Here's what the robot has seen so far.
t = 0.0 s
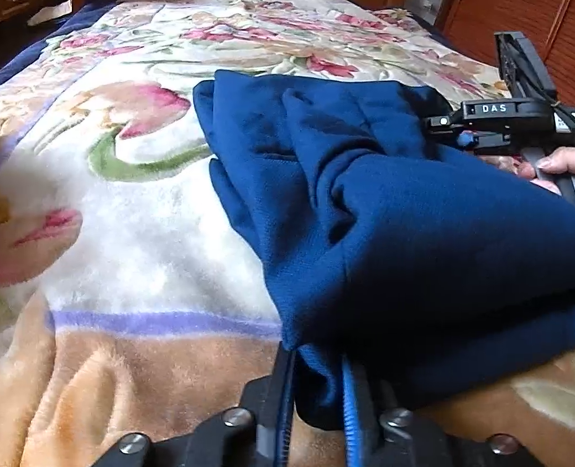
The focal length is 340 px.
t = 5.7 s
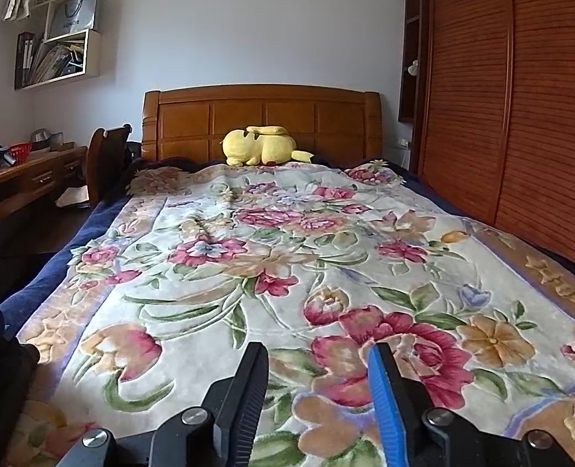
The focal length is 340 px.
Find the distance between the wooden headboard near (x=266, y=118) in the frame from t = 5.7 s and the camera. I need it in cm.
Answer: 185.7 centimetres.
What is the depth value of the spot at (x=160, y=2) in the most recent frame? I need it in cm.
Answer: 159.6 centimetres.
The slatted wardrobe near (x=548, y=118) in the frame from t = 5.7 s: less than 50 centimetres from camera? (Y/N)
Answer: N.
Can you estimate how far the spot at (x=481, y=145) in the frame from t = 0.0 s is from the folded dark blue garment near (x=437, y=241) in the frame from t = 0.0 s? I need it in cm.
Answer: 17.7 centimetres.
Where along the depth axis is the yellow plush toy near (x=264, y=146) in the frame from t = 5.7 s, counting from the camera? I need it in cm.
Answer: 166.7 centimetres.
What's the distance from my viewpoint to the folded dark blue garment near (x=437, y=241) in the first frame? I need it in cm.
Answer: 9.9 centimetres.
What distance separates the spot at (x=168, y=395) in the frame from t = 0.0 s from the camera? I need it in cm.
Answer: 10.5 centimetres.
